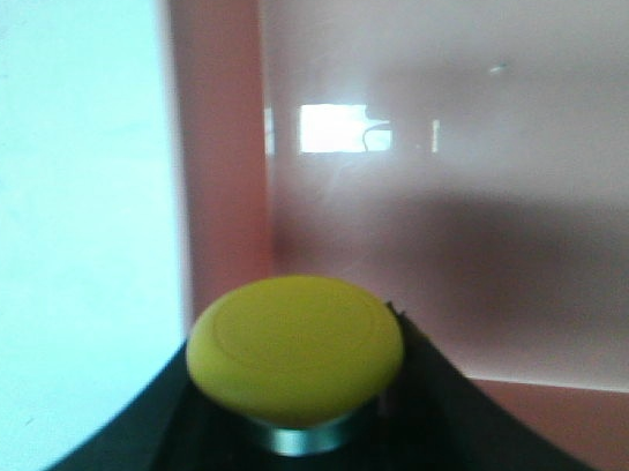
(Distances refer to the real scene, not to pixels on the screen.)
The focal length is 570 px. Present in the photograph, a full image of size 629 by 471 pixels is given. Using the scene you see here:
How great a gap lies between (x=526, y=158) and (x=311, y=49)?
0.362 feet

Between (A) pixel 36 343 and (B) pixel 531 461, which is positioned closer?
(B) pixel 531 461

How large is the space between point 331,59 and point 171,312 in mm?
155

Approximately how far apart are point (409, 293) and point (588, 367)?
0.289ft

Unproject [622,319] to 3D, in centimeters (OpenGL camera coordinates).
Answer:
(14.0, -3.8, -26.9)

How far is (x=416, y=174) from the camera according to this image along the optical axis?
0.268 metres

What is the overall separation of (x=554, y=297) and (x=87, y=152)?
0.241m

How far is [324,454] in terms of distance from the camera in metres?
0.090

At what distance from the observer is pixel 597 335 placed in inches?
10.71

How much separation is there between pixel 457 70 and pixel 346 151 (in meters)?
0.061

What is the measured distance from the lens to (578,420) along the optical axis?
0.253m

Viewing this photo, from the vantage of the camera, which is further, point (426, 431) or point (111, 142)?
point (111, 142)

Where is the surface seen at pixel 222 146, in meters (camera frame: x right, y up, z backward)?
(-0.033, 0.032, -0.200)

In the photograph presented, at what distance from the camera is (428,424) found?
8.4cm

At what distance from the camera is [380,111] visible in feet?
0.866

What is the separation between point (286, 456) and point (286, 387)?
0.040 ft

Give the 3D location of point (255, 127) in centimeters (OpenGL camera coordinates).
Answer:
(-2.5, 4.6, -24.0)

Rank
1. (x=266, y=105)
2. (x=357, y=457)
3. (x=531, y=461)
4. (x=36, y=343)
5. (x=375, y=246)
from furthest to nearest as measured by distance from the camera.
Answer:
(x=36, y=343) → (x=375, y=246) → (x=266, y=105) → (x=357, y=457) → (x=531, y=461)

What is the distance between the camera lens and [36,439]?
0.331 m

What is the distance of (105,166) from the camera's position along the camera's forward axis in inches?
11.48

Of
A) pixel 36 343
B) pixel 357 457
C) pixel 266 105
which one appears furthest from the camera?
pixel 36 343

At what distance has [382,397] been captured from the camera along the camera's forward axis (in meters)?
0.099

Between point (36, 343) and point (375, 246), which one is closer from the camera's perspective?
point (375, 246)
